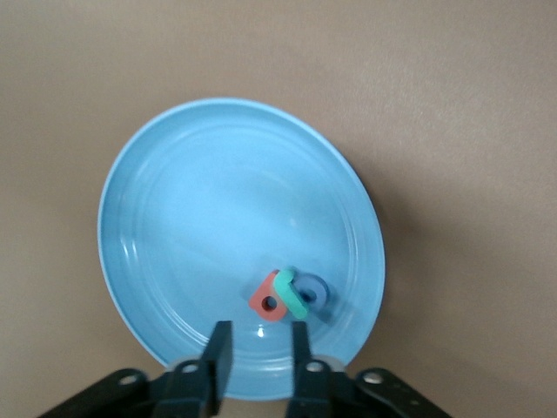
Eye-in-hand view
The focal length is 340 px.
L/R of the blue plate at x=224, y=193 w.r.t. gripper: Left
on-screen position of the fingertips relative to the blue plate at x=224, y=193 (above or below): Below
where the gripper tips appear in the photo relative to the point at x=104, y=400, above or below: Above
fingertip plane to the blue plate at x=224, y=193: 7 cm
